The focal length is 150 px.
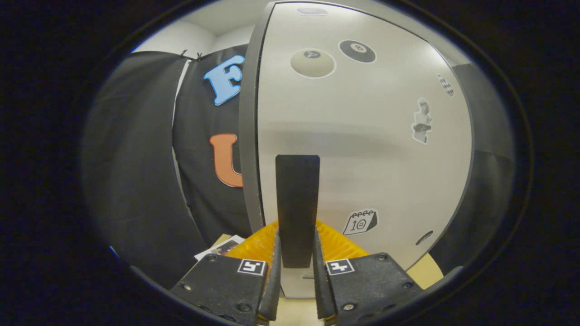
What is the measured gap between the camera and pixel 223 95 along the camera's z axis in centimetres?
62.9

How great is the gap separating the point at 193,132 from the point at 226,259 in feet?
2.71

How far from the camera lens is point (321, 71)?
116 mm

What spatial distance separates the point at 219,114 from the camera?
647 millimetres

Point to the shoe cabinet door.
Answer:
(362, 136)

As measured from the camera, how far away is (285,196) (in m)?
0.11

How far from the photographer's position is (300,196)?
10.7cm

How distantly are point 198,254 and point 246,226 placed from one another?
0.35 meters

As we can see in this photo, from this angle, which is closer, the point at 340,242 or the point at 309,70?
the point at 340,242

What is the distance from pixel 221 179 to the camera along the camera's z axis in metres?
0.68

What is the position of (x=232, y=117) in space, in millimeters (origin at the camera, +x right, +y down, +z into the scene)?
(-311, -278, 649)

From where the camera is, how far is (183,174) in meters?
0.67

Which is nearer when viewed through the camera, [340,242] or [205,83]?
[340,242]

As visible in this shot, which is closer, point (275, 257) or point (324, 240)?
point (275, 257)

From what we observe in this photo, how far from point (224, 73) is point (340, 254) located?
95.1 centimetres

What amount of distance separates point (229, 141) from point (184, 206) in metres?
0.55

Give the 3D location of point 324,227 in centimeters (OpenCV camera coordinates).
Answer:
(2.7, 6.5, 12.0)

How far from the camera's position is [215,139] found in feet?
2.17
